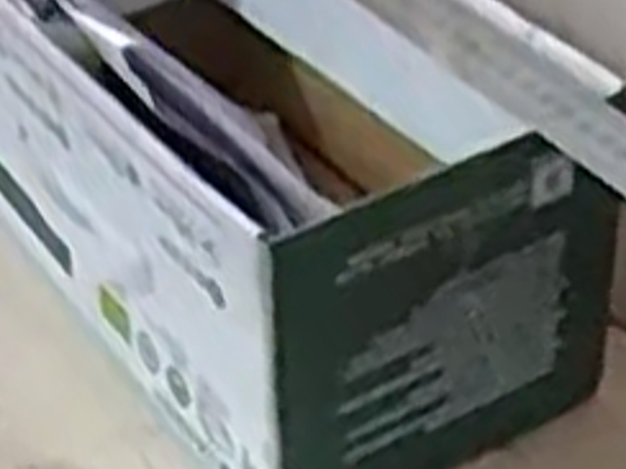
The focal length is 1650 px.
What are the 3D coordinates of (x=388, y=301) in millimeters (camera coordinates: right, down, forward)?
(24, 22, 548)

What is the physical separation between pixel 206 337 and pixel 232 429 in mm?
34

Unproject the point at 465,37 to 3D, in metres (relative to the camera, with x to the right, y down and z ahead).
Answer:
(0.053, -0.069, 0.589)

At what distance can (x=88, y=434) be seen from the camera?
2.114ft

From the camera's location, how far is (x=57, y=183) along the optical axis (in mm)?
659

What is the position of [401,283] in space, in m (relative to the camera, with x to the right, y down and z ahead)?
(0.028, 0.016, 0.547)

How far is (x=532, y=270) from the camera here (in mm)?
582

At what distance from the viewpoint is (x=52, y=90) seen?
0.623 meters

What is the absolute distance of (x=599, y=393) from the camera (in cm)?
64.4

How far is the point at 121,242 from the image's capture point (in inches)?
24.34

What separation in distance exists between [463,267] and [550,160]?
0.149ft

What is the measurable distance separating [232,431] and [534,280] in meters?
0.118

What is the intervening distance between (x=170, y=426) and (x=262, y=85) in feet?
0.702

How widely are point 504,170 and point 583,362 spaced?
11.4cm

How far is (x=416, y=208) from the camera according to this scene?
1.735ft

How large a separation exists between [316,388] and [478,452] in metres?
0.095

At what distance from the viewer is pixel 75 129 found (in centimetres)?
62.0

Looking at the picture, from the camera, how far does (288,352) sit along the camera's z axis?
0.536 meters
